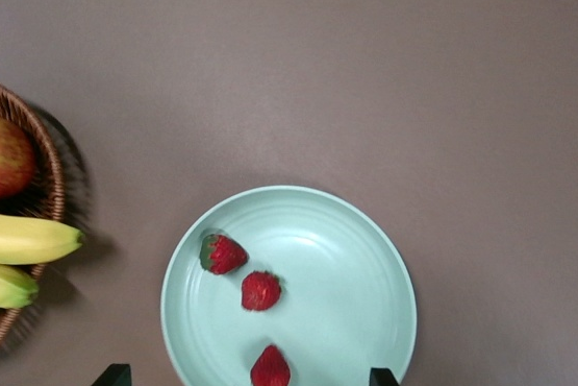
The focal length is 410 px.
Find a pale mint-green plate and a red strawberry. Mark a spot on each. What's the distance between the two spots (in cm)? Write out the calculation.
Pale mint-green plate: pixel (343, 318), depth ≈ 32.0 cm
Red strawberry: pixel (269, 374), depth ≈ 31.2 cm
Difference across the image ≈ 7.2 cm
Depth difference = 32.0 - 31.2 = 0.8 cm
Straight-line distance = sqrt(difference across the image^2 + depth difference^2) = sqrt(7.2^2 + 0.8^2) = 7.2 cm
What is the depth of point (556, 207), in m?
0.293
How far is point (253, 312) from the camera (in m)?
0.334
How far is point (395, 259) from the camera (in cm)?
29.2
